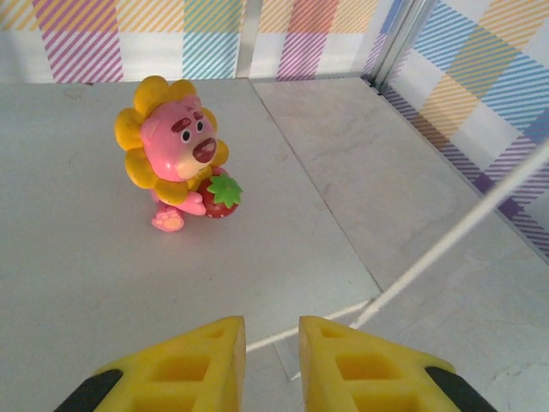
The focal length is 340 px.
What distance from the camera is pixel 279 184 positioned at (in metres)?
0.205

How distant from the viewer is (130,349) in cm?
13.0

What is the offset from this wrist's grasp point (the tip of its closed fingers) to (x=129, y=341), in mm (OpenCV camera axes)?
(-56, 18, 39)

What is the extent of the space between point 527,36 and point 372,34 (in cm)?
25.1

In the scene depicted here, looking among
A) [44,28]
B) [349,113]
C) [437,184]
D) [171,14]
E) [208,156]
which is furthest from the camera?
[349,113]

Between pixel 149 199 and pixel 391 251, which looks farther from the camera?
pixel 391 251

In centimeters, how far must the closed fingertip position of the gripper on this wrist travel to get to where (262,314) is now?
6.0

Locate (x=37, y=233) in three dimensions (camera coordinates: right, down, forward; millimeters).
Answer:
(-105, 12, 151)

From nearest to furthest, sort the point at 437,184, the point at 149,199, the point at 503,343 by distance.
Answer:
the point at 149,199 → the point at 503,343 → the point at 437,184

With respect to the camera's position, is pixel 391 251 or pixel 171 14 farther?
pixel 171 14

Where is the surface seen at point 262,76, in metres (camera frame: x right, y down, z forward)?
(-0.012, -0.232, 0.600)

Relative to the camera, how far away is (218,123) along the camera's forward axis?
229mm

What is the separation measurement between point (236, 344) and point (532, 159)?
9.7 cm

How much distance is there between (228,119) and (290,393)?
0.750ft

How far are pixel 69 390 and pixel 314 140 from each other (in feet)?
1.494

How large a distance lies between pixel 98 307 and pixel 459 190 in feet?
1.753

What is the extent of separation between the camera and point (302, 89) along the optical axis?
0.604 m

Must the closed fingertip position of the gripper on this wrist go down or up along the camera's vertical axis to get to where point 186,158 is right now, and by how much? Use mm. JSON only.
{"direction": "up", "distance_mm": 56}

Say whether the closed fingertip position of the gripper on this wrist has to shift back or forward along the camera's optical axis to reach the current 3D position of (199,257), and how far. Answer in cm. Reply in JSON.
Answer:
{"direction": "forward", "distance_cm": 6.9}

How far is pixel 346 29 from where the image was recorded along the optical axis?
60.8 cm

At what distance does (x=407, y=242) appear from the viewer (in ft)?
1.394

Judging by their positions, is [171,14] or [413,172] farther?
[413,172]

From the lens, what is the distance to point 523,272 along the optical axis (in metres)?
0.439

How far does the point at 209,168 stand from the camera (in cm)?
16.2

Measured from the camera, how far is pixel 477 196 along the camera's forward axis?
0.522 metres

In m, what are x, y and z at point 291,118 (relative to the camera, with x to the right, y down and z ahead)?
(0.035, -0.143, 0.540)

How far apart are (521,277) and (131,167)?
496 mm
